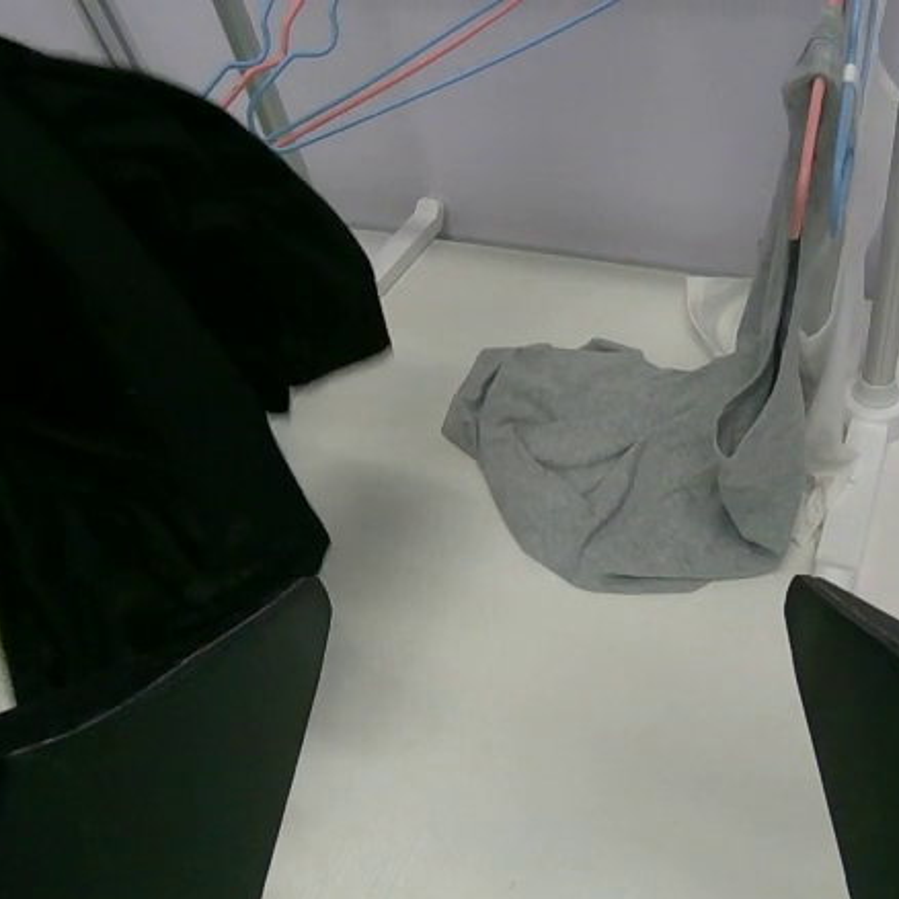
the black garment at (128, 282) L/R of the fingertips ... Left
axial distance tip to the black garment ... 16 cm
